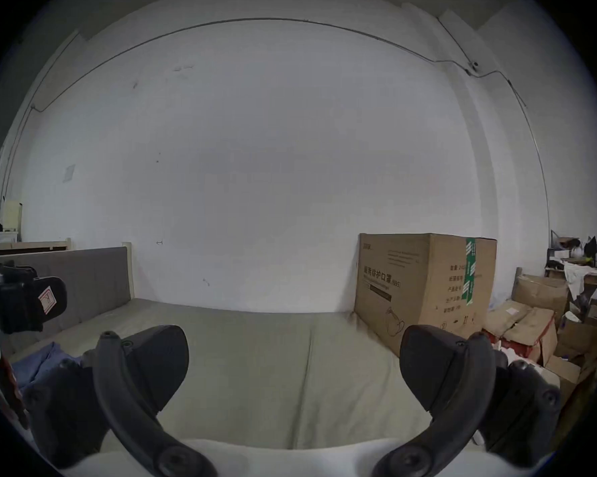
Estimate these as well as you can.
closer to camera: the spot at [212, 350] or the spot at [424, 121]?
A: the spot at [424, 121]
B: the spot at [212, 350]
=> B
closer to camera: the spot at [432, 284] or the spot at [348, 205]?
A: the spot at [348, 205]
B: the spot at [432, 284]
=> B
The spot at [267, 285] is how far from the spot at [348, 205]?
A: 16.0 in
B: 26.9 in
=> B
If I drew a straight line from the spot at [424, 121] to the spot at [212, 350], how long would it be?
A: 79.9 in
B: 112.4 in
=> A
